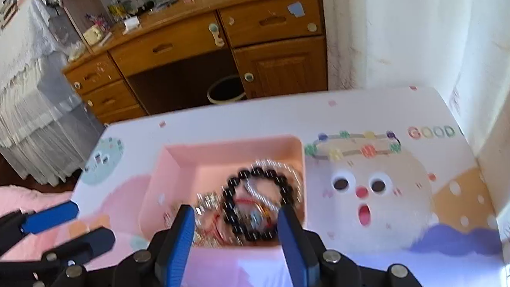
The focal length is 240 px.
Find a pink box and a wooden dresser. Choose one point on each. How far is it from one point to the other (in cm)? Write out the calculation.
Pink box: at (186, 171), depth ~ 32.6 cm
Wooden dresser: at (259, 29), depth ~ 72.4 cm
Offset in the image plane ~ 45.7 cm
Depth offset = 72.4 - 32.6 = 39.8 cm
Total distance = sqrt(offset in the image plane**2 + depth offset**2) = sqrt(45.7**2 + 39.8**2) = 60.6 cm
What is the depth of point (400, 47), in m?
0.276
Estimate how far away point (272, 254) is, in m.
0.198
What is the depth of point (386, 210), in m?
0.211
